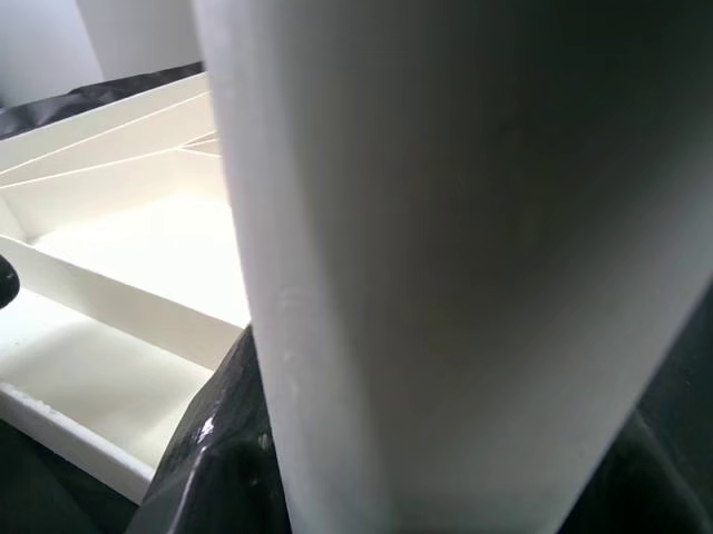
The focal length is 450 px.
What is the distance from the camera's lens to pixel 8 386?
151mm

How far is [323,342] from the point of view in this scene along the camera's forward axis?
5.5cm

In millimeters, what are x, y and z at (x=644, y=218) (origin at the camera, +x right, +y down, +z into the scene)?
(35, -5, 54)

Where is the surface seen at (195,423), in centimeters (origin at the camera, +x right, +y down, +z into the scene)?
(-2.3, 2.3, 6.3)

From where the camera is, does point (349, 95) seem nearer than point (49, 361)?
Yes

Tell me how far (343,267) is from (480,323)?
17 millimetres

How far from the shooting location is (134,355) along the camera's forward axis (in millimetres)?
189

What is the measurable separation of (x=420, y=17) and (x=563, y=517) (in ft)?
0.217

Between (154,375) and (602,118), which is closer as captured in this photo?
(602,118)

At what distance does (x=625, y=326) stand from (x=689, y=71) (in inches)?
1.26

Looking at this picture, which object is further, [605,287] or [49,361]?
[49,361]

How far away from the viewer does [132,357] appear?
7.39 inches

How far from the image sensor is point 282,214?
0.053 metres

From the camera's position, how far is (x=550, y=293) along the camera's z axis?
0.050m

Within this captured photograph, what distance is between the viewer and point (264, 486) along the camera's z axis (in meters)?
0.060

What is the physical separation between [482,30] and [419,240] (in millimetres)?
20

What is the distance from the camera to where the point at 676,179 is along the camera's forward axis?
5.3 centimetres

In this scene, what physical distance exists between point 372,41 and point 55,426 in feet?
0.528

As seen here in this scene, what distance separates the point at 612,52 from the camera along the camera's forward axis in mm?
42

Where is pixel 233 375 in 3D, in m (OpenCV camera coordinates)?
(-0.018, 0.017, 0.067)

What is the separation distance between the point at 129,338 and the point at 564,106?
20.2 centimetres
